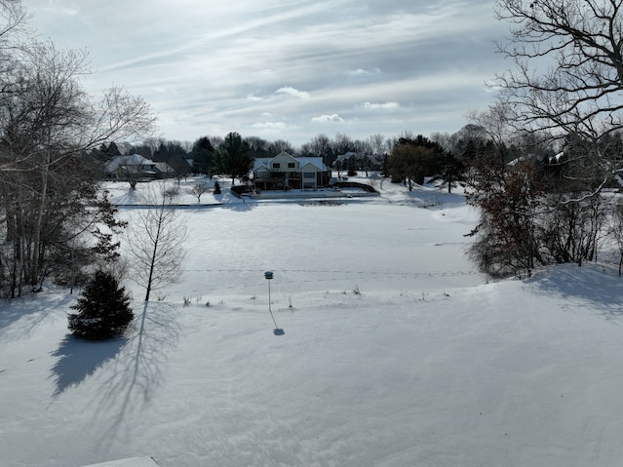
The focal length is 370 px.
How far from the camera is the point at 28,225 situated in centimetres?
1448

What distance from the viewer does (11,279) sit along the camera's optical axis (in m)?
13.3

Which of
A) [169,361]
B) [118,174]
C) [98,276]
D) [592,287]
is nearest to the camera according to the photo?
[169,361]

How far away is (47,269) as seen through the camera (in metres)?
15.1

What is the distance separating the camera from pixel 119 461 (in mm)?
4410

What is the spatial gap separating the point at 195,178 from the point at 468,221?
6030 cm

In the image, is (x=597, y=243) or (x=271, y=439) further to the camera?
(x=597, y=243)

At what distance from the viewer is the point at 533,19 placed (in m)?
8.60

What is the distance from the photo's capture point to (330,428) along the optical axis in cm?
540

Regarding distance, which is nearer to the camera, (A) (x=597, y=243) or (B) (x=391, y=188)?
(A) (x=597, y=243)

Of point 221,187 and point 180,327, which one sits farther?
point 221,187

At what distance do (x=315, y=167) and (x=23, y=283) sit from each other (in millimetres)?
52568

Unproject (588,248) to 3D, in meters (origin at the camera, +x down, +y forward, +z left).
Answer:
(0.58, 14.48, -10.98)

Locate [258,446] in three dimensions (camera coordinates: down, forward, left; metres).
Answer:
(2.93, 5.05, 0.73)

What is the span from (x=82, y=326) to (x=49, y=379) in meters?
2.11

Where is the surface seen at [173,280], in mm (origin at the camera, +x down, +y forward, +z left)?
(1795, 14063, 5318)

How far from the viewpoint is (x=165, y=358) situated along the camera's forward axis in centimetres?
765

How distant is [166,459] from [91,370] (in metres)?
3.29

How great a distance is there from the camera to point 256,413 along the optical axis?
5.74m

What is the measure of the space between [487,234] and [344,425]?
1390 centimetres

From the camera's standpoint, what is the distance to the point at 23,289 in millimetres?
13165

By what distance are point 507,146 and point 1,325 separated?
15377 millimetres

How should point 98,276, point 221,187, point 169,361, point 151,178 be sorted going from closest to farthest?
point 169,361, point 98,276, point 221,187, point 151,178
